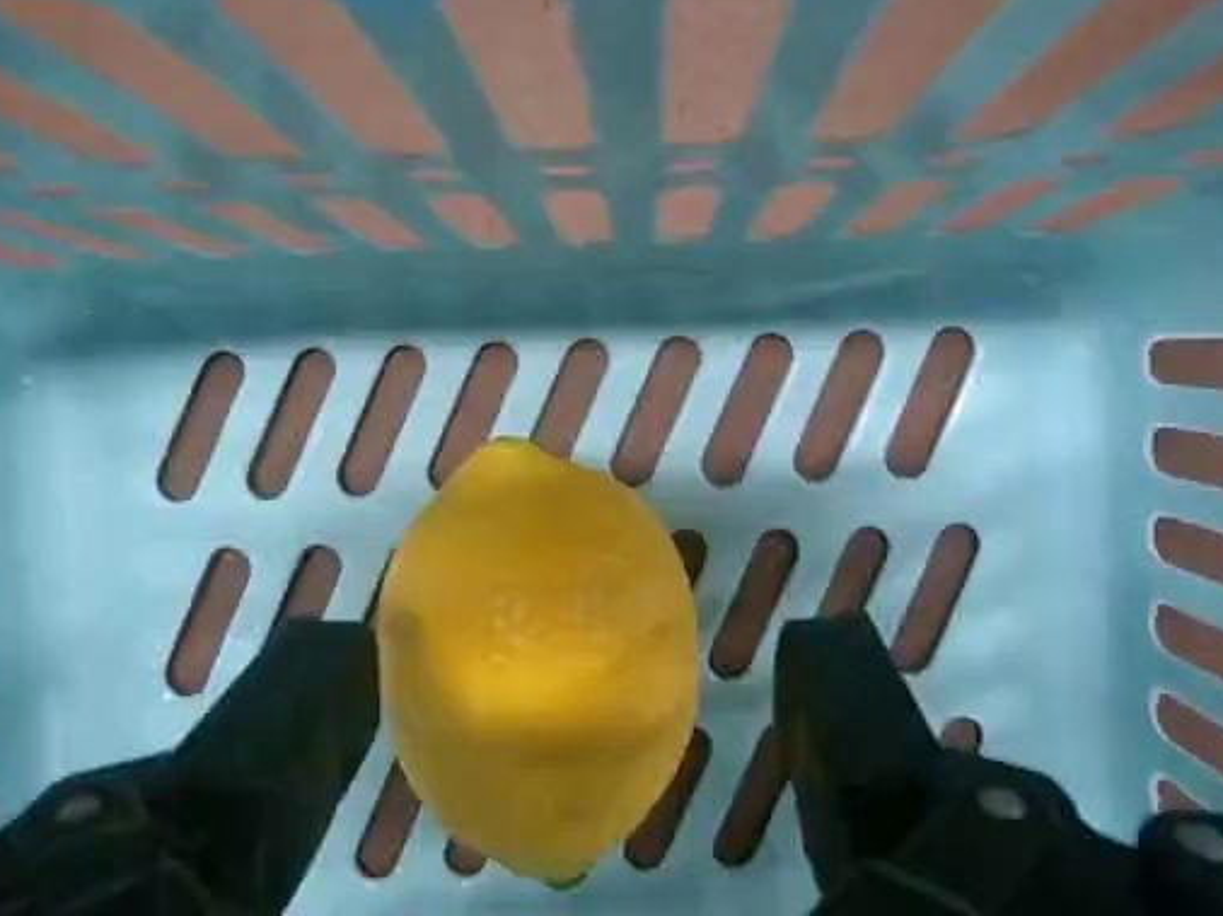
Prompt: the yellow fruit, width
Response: 6.2 cm

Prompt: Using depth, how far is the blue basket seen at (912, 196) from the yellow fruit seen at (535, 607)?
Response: 9.5 cm

